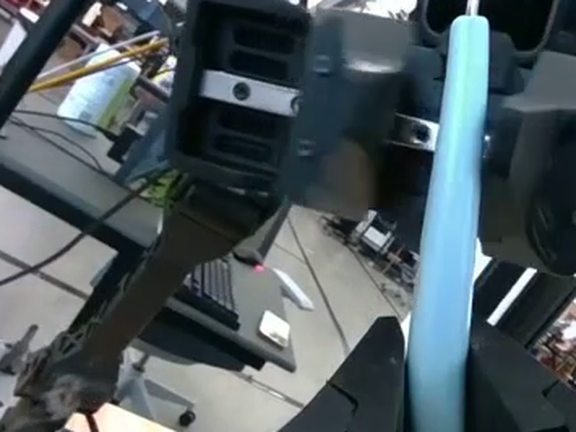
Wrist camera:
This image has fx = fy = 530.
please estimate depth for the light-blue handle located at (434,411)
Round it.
~8 centimetres.
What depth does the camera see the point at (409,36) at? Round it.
~16 centimetres.
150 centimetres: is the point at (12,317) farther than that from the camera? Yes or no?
Yes.
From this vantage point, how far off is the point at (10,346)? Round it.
~74 centimetres.
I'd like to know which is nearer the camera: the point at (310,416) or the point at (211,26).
The point at (310,416).
